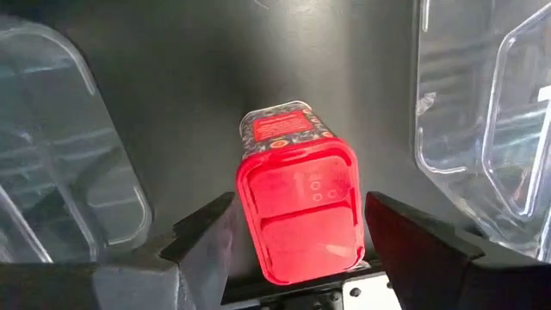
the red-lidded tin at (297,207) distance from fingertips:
0.4 cm
